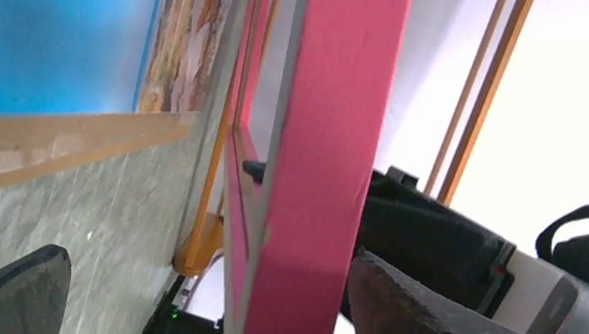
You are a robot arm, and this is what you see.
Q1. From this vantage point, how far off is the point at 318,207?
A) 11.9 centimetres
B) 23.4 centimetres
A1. A

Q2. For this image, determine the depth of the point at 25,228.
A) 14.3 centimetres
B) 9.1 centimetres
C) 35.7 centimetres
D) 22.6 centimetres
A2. D

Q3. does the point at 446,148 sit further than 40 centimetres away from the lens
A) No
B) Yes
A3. B

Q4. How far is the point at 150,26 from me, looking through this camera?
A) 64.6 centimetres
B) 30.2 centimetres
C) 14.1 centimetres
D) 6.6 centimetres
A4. B

